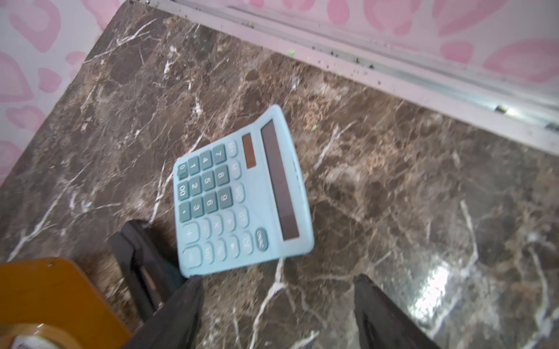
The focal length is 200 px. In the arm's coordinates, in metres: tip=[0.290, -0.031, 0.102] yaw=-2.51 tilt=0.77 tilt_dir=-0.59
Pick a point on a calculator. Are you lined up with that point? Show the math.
Calculator: at (243, 222)
Where the gripper would land, going straight down: (309, 260)
Error right in the image ≈ -0.052 m
Error up in the image ≈ 0.031 m
Image right, in the arm's axes = (cos(yaw), sin(yaw)) = (cos(-2.51), sin(-2.51)) = (-0.807, -0.590)
Image up, in the arm's axes = (-sin(yaw), cos(yaw)) = (0.590, -0.807)
Move = error right × image right + error up × image up = -0.052 × (-0.807, -0.590) + 0.031 × (0.590, -0.807) = (0.060, 0.006) m
Goal = tip + move = (0.290, -0.031) + (0.060, 0.006) = (0.350, -0.025) m
Distance to move = √(0.060² + 0.006²) = 0.060 m
Lined up (within 0.02 m)? 0.060 ≥ 0.02, so no
